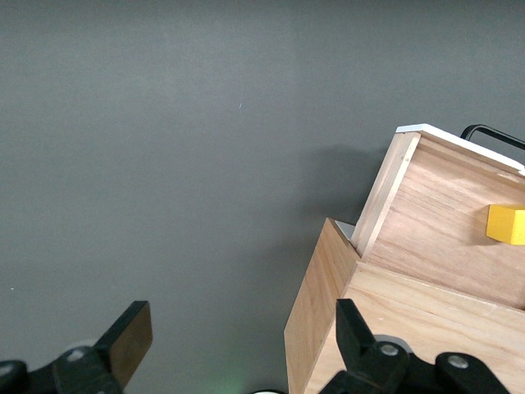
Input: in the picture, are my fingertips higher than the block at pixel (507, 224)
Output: No.
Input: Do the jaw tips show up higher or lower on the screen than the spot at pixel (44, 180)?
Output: In the frame, the jaw tips appear lower than the spot at pixel (44, 180).
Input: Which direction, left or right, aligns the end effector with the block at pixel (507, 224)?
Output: Pretty sure it's right.
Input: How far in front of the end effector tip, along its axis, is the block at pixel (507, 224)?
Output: 0.273 meters in the pointing direction.
